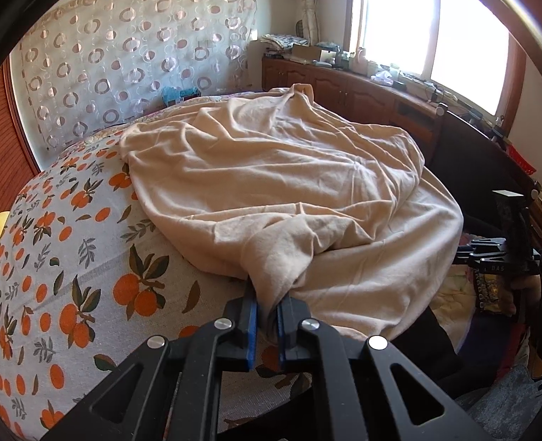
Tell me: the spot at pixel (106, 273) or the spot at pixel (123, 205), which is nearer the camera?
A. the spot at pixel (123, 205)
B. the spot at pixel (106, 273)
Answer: B.
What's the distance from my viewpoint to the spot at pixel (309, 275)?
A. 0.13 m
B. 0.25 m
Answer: A.
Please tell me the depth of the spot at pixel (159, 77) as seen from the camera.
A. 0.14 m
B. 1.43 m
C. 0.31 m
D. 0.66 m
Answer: B.
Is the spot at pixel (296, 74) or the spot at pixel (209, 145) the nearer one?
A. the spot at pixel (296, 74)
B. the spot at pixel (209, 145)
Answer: B.
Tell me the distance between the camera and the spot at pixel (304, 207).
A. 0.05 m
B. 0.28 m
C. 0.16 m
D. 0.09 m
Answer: C.
